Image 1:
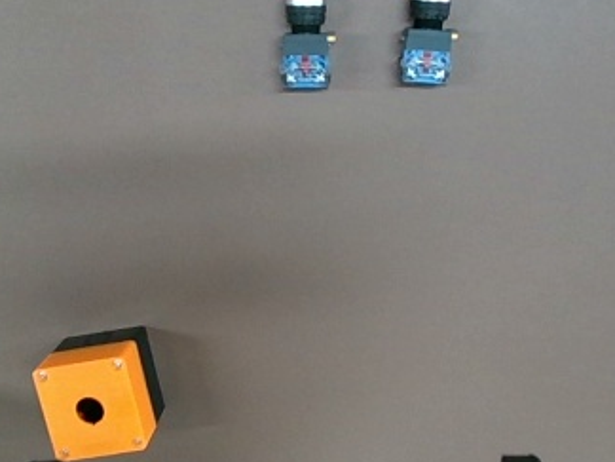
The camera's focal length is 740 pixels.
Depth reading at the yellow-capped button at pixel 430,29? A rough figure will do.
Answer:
About 519 millimeters
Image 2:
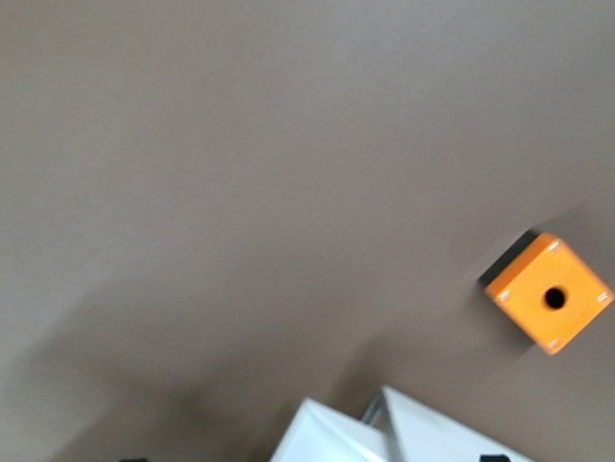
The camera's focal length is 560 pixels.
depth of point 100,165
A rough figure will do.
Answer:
About 521 millimeters
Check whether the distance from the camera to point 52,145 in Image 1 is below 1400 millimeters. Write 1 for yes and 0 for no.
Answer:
1
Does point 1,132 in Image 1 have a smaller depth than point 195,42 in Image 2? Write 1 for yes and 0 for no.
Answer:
0
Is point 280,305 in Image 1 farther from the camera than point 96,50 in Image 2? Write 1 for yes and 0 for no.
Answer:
1
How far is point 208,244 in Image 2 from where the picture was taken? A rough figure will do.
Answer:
About 529 millimeters
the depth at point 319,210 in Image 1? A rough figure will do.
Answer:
About 578 millimeters
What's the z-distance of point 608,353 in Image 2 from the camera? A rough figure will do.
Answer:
About 528 millimeters
